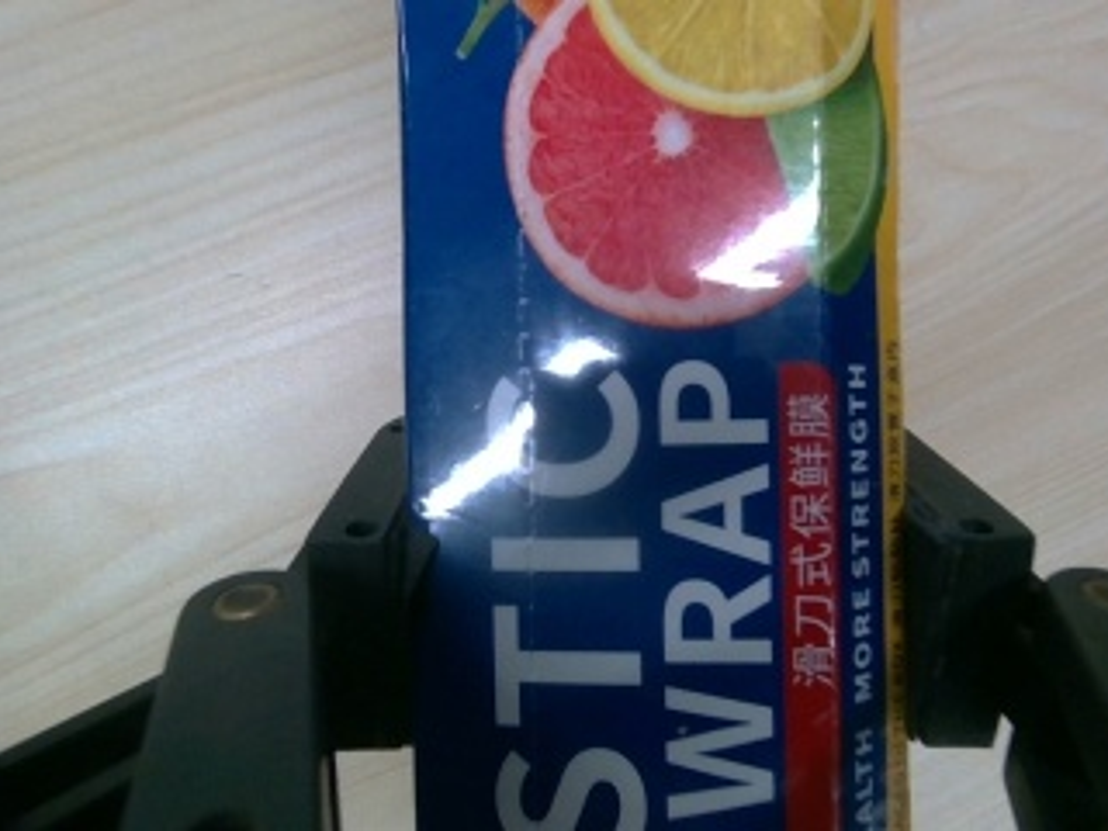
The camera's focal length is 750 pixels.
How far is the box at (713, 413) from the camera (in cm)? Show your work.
Real size ~ 4.2 cm
Endpoints: (406, 418), (898, 410)
Size in pixels = sqrt((898 - 406)**2 + (418 - 410)**2) = 492 px
Distance from the camera = focal length * real size / size in pixels = 750 * 4.2 / 492 = 6.4 cm
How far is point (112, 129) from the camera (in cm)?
16.4
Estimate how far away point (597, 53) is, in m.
0.064
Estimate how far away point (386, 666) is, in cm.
6.4
